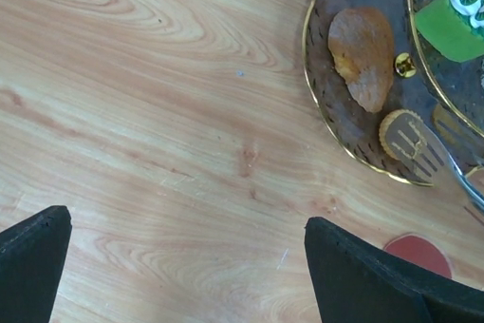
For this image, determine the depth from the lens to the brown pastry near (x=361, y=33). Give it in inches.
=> Around 14.6 inches.
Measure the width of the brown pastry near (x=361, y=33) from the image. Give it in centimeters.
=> Around 5.7 centimeters.
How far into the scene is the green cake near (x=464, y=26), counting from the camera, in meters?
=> Around 0.253 meters.
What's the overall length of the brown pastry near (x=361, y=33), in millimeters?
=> Around 89 millimeters.
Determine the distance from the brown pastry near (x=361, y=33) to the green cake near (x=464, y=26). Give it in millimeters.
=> Around 125 millimeters.
